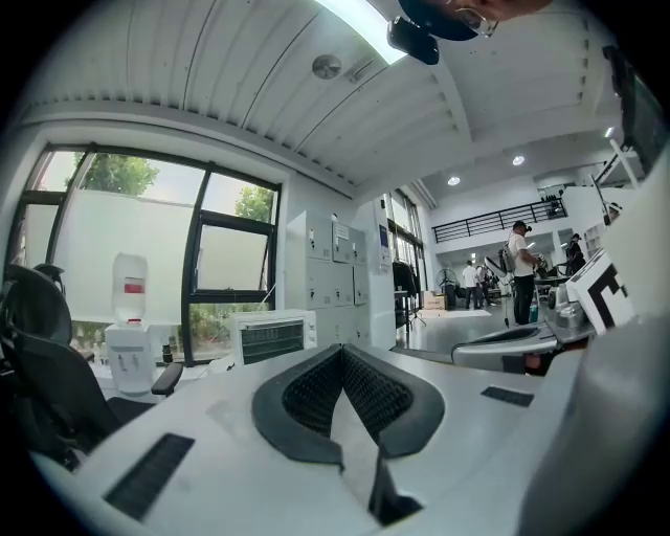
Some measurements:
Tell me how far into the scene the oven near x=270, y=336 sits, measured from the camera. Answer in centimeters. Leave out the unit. 69.4
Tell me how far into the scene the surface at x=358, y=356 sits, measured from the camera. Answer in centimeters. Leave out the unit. 8.9
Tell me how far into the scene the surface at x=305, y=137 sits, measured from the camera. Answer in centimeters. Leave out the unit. 158.5
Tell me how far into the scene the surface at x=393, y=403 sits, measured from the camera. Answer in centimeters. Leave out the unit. 5.7
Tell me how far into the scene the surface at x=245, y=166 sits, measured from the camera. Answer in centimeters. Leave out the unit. 157.1
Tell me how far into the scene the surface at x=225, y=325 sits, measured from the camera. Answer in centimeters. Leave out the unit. 144.1
